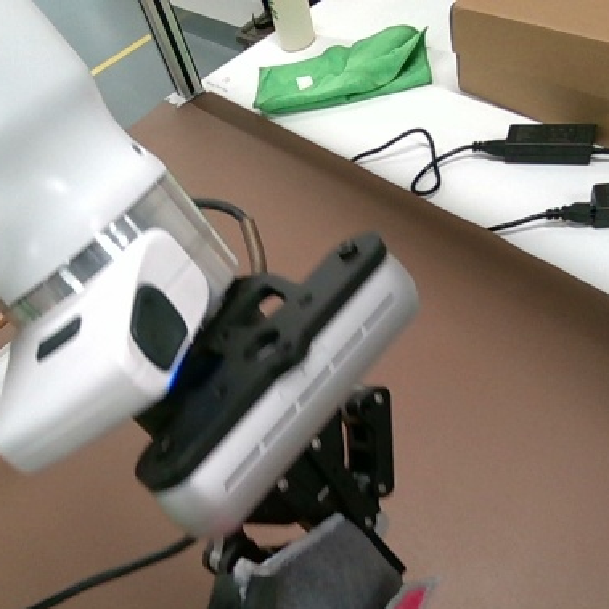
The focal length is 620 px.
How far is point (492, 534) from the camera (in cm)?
56.2
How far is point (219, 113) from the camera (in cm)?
109.0
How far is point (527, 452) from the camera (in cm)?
59.8
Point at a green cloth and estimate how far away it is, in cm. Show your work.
Pixel: (388, 63)
Endpoints: (257, 93), (426, 51)
Apparent size = sqrt((426 - 257)**2 + (93 - 51)**2) = 174 px
Physical size ~ 28.6 cm
Depth = focal length * physical size / apparent size = 620 * 28.6 / 174 = 101.9 cm
